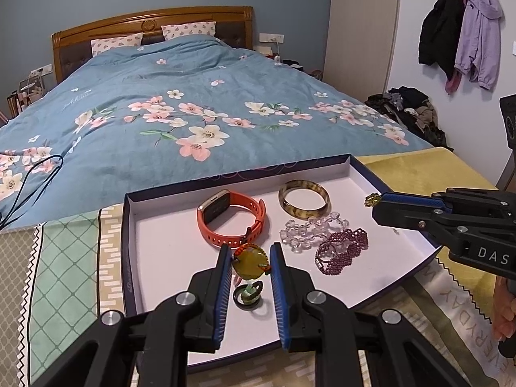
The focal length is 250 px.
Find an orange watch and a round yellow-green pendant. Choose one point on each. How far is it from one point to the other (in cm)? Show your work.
Orange watch: at (231, 220), depth ≈ 26.3 cm
Round yellow-green pendant: at (250, 266), depth ≈ 12.1 cm
Offset across the image ≈ 2.0 cm
Depth offset = 26.3 − 12.1 = 14.2 cm
Total distance = √(offset across the image² + depth offset²) = √(2.0² + 14.2²) = 14.3 cm
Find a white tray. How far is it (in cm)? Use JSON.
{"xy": [127, 246], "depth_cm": 19.9}
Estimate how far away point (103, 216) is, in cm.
24.9
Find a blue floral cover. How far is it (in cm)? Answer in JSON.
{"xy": [174, 121], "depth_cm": 57.5}
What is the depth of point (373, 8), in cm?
149.4
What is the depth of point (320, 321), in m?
0.071
